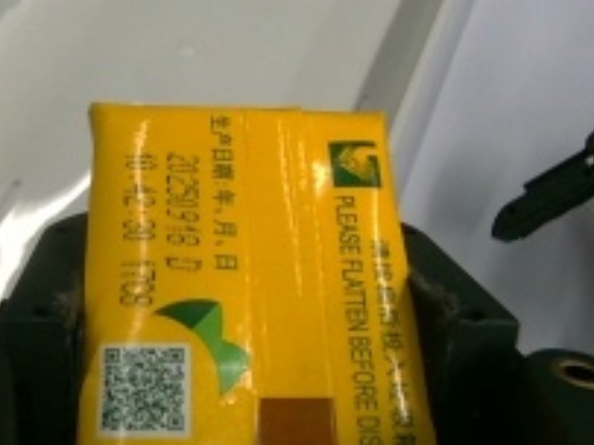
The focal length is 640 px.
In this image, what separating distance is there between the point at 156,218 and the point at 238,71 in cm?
23.2

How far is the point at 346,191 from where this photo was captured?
0.094m

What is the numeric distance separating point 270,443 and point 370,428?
1.2cm

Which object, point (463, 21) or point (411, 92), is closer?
point (411, 92)

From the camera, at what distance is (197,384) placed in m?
0.075

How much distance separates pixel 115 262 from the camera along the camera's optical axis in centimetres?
8.0

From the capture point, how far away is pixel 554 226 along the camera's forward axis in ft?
1.007

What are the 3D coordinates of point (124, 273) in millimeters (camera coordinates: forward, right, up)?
(79, -22, -7)

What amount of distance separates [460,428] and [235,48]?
25.7 centimetres

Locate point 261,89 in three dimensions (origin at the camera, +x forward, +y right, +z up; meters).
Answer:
(0.302, -0.018, 0.063)

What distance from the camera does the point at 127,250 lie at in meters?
0.081

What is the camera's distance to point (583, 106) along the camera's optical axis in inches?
13.40

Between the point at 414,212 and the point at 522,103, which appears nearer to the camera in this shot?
the point at 414,212

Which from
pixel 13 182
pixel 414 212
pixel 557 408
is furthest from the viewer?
pixel 414 212

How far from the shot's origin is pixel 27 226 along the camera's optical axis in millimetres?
247

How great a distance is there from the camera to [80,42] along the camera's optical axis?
292mm

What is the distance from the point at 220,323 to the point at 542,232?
25.2 cm

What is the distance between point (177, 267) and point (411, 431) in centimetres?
3.5

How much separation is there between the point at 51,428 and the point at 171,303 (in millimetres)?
21

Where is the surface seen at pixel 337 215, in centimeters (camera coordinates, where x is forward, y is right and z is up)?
(9.2, 0.5, 0.1)

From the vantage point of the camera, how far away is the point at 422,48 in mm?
285

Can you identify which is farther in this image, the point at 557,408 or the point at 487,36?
the point at 487,36

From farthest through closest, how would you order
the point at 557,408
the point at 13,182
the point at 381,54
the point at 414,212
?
the point at 381,54 → the point at 414,212 → the point at 13,182 → the point at 557,408
